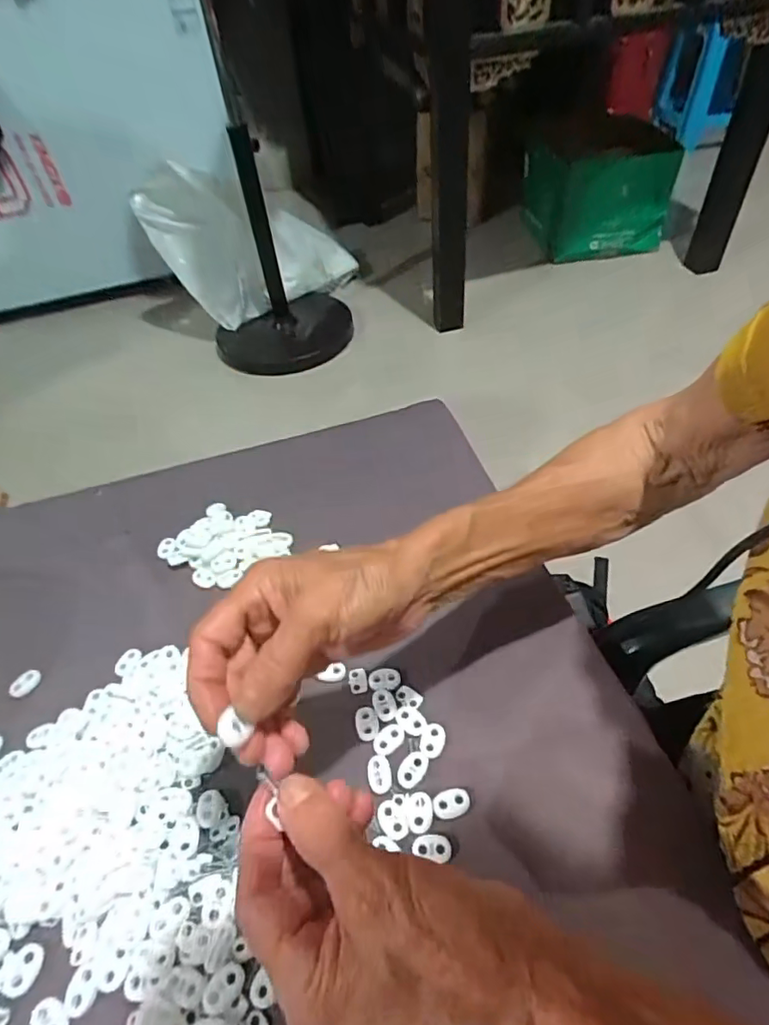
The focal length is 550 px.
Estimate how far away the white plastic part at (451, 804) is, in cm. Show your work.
Edges: (432, 803), (471, 803)
Actual span ≈ 2.4 cm
Apparent span = 471 − 432 = 39 px
Depth = focal length × actual span / apparent span = 550 × 2.4 / 39 = 33.8 cm
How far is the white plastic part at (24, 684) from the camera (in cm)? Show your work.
Edges: (10, 697), (40, 671)
Actual span ≈ 3.0 cm
Apparent span = √((40 − 10)² + (697 − 671)²) = 40 px
Depth = focal length × actual span / apparent span = 550 × 3.0 / 40 = 41.2 cm
